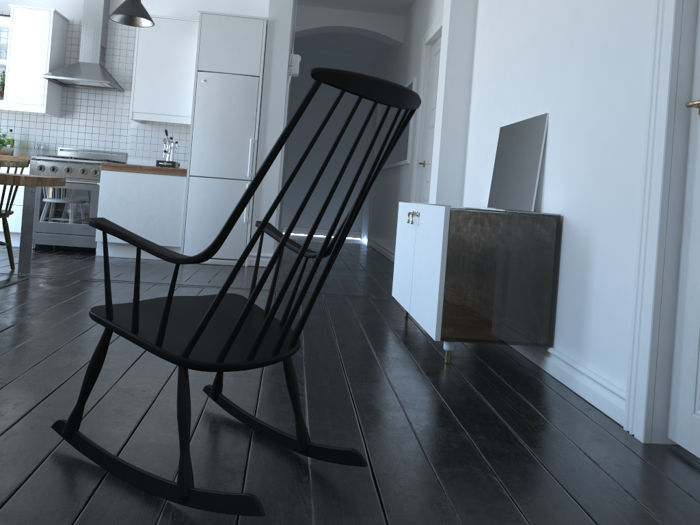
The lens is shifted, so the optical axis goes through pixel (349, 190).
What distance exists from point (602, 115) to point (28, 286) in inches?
140

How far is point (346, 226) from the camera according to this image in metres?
1.50

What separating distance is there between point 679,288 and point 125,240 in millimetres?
1742

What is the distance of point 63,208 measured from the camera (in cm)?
573

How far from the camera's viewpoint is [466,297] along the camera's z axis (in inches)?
291

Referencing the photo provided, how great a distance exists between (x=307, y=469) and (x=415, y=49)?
5.75m

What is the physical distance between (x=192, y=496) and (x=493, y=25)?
349cm

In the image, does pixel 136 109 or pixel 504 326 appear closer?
pixel 136 109

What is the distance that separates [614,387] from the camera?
2.22m

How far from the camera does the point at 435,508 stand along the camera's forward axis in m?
1.47

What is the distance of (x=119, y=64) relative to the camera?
641cm

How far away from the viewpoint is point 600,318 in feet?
7.84

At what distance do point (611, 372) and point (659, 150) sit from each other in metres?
0.86

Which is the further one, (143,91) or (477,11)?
(143,91)

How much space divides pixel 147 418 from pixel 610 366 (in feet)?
5.50

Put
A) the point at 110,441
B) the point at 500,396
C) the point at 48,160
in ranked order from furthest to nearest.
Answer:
the point at 48,160 > the point at 500,396 > the point at 110,441

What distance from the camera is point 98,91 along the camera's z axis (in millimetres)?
6394

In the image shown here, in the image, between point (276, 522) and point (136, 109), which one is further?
point (136, 109)

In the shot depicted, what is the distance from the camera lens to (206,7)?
20.9 ft

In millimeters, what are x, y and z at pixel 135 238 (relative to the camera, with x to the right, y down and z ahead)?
(-524, 116, 1468)

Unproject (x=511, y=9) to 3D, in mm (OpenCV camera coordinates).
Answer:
(997, -1120, 3713)

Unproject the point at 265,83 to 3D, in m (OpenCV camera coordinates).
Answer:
(-0.81, -1.03, 5.79)

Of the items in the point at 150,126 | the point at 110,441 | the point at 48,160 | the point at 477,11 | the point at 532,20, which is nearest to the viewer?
the point at 110,441
